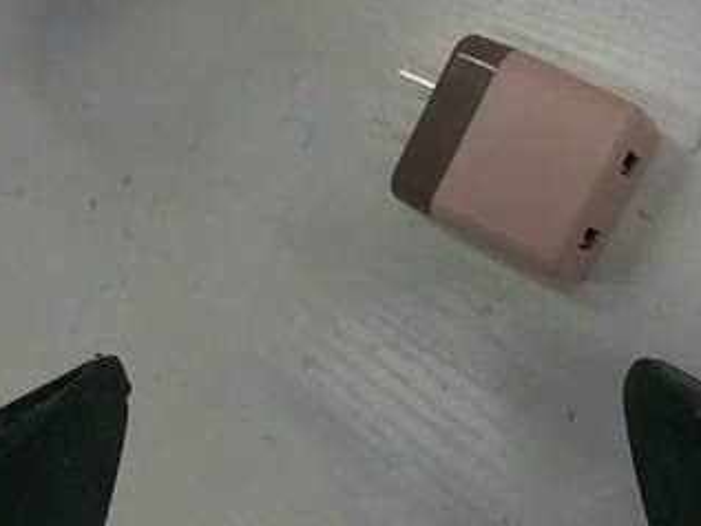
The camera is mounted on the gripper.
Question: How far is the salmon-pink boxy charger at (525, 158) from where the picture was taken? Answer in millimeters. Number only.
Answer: 181

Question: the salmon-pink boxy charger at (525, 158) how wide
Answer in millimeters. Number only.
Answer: 48

